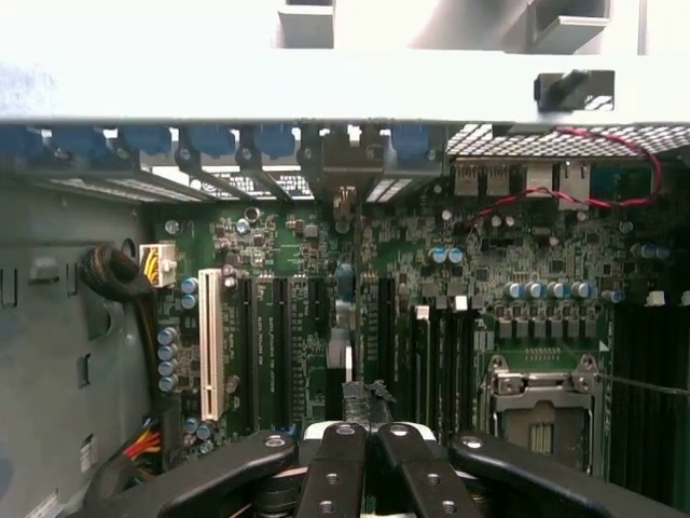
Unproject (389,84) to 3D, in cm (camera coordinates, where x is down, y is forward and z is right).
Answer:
(-4.2, 10.0, 1.1)

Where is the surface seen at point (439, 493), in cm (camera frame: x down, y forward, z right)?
(4.3, 7.9, 1.8)

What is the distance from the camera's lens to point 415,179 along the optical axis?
0.155 meters

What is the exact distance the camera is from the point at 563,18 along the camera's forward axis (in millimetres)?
226

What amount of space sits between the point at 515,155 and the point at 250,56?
0.527ft

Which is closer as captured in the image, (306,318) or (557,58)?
(557,58)

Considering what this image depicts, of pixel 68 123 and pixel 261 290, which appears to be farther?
pixel 261 290

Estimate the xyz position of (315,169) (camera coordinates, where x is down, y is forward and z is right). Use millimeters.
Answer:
(-32, 143, -10)

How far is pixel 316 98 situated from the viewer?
0.099 m

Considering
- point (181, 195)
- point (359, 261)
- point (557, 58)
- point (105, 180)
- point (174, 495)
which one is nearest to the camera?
point (174, 495)

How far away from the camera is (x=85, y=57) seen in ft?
0.320

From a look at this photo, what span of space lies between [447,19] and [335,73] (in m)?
0.205

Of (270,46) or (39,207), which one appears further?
(270,46)

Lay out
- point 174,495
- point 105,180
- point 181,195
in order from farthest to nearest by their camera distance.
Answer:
point 181,195
point 105,180
point 174,495

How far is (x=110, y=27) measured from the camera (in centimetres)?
25.3

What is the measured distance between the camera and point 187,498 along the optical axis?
80 millimetres

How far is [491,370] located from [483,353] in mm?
11

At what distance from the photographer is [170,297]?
0.250 metres

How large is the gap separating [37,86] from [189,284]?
15.6 cm

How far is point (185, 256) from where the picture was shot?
25.0 cm

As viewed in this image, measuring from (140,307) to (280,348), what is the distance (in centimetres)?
8.3

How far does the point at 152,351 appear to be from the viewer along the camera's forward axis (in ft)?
0.813

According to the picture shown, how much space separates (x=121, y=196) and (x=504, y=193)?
0.201 meters
